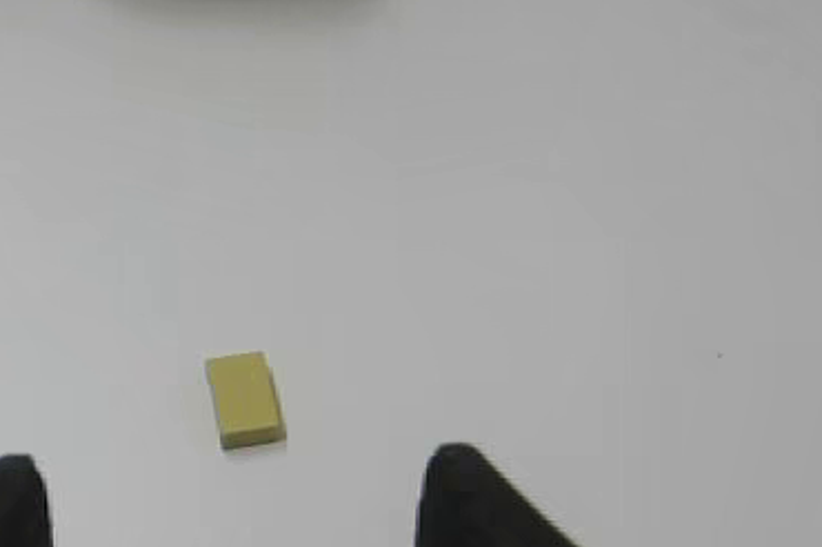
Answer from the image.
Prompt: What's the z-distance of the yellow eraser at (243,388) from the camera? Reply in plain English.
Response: In camera coordinates, the yellow eraser at (243,388) has a depth of 376 millimetres.

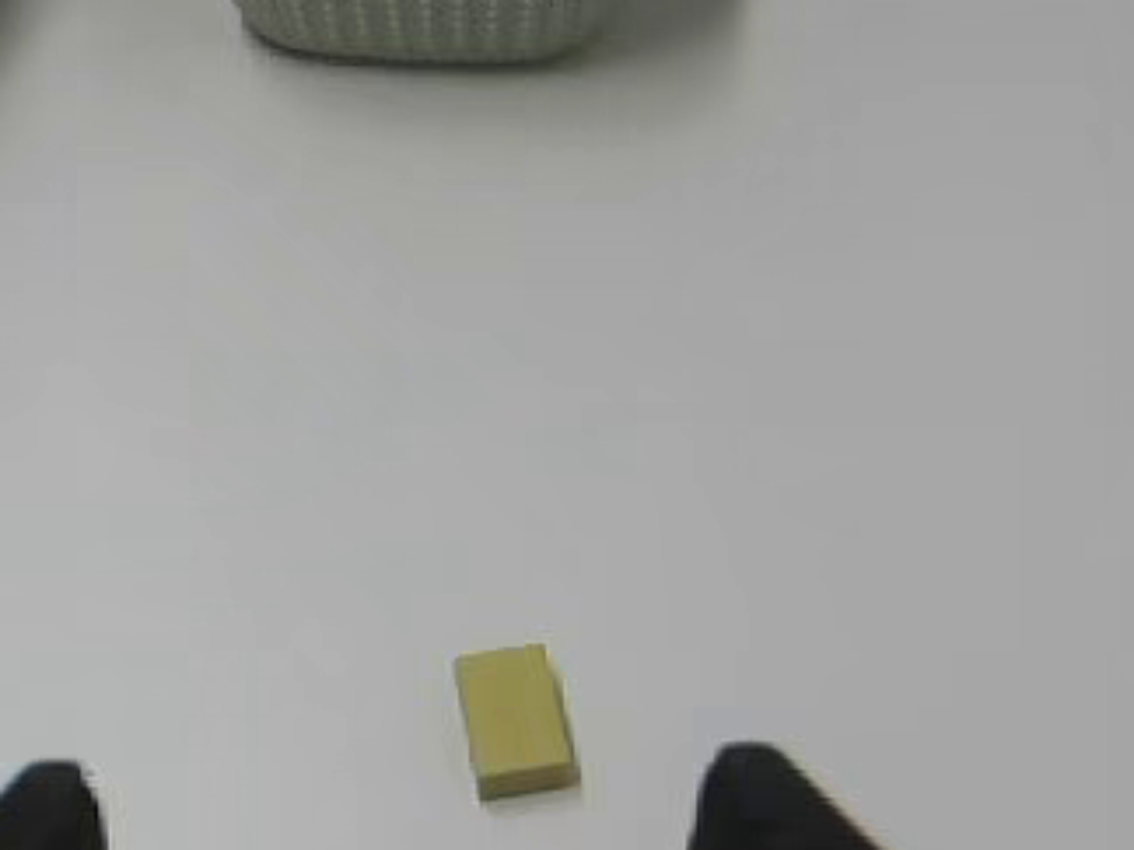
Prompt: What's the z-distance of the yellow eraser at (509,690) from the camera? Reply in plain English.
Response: In camera coordinates, the yellow eraser at (509,690) has a depth of 375 millimetres.

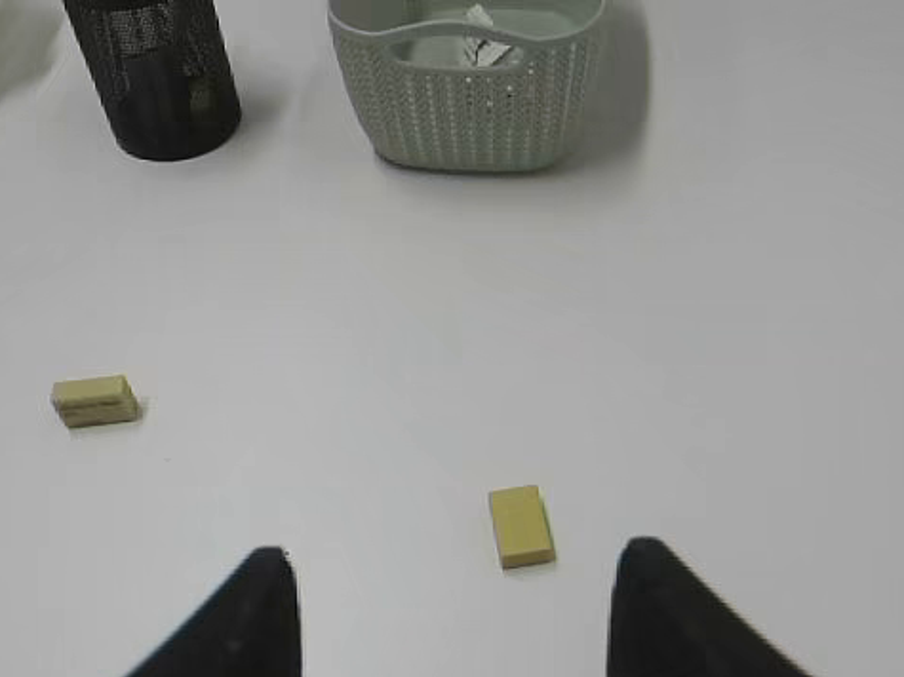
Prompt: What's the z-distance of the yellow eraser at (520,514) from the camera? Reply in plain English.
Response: In camera coordinates, the yellow eraser at (520,514) has a depth of 377 millimetres.

